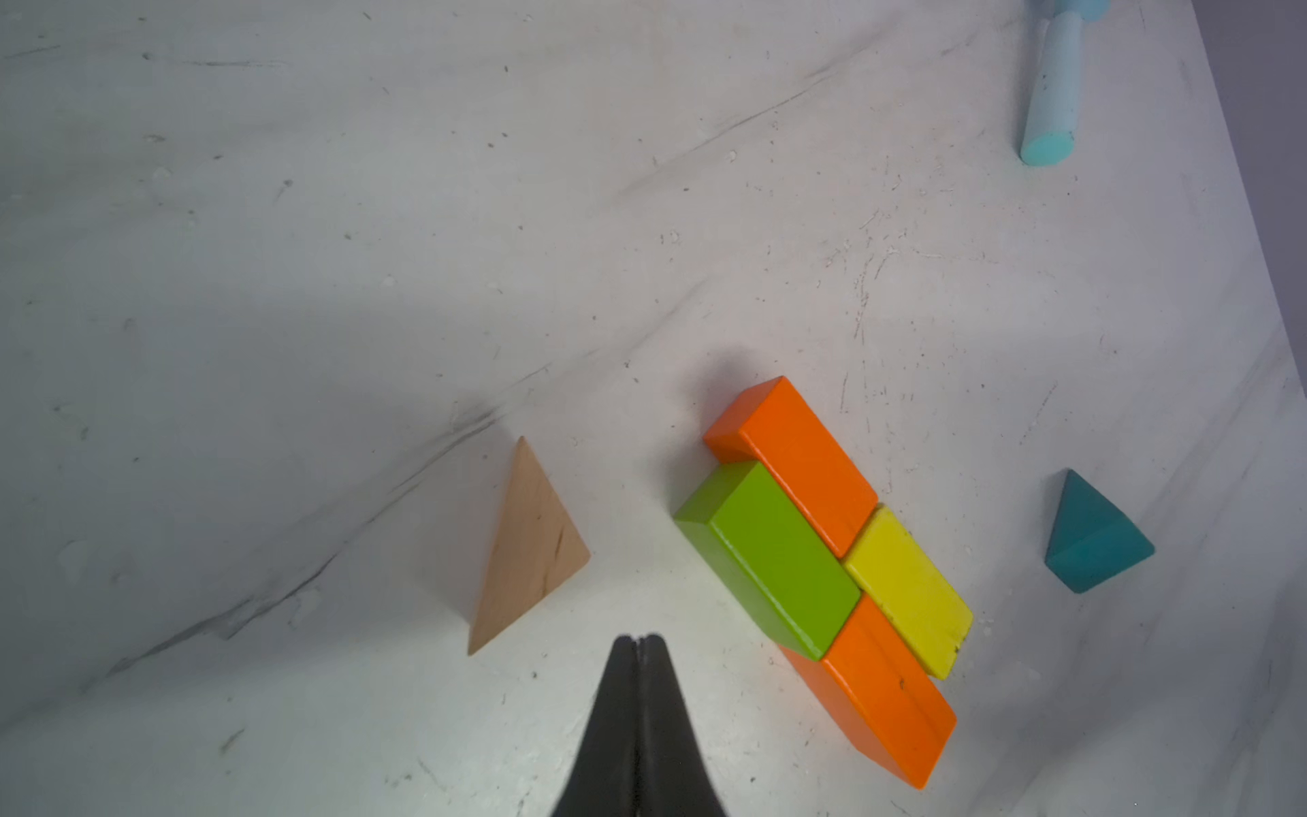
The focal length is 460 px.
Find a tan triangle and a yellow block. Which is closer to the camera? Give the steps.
Tan triangle: pixel (538, 554), depth ≈ 13.2 cm
Yellow block: pixel (887, 563), depth ≈ 17.2 cm
Depths: 13.2 < 17.2
Answer: tan triangle
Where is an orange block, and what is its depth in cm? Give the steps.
Pixel: (868, 682)
Endpoints: (836, 637), (933, 767)
Apparent size = √((933 - 836)² + (767 - 637)²) = 162 px
Physical size ≈ 5.9 cm
Distance from the camera = focal length · physical size / apparent size = 460 · 5.9 / 162 = 16.8 cm
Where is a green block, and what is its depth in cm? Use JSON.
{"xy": [742, 523], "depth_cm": 15.5}
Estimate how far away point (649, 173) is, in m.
0.200
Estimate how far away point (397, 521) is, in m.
0.147
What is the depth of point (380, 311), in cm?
15.5
